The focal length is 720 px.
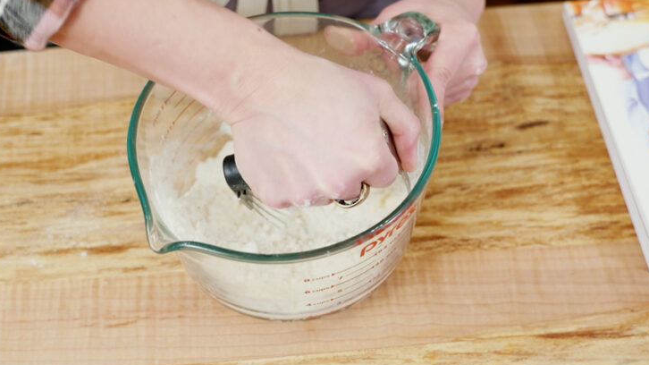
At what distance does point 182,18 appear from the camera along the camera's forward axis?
488mm

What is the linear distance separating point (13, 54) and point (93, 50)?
1.07 ft

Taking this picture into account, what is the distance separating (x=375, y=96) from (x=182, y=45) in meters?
0.14

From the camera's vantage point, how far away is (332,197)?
0.51 m

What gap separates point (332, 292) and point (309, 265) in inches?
2.6

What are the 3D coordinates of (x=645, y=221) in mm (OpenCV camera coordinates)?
(293, 36, 655)

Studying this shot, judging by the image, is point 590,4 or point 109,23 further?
point 590,4

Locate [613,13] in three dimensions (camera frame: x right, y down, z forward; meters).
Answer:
(0.32, -0.19, 0.78)

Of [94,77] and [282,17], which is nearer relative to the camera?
[282,17]

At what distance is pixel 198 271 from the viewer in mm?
580

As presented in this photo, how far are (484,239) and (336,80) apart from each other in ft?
0.83

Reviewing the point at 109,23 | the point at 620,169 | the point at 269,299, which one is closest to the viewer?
the point at 109,23

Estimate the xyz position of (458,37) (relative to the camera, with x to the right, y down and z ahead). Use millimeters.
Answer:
(118, -128, 632)

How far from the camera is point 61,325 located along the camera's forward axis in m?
0.63

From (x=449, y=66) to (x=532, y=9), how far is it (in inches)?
9.9

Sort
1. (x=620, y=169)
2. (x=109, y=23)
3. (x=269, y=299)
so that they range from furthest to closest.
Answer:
(x=620, y=169) > (x=269, y=299) > (x=109, y=23)

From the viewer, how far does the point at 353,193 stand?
0.51 metres

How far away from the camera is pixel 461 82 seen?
678 millimetres

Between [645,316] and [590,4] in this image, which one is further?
[590,4]

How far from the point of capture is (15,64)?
0.78m

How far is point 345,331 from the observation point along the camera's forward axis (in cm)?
62

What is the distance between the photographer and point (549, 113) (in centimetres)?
74

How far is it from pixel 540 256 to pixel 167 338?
338 millimetres
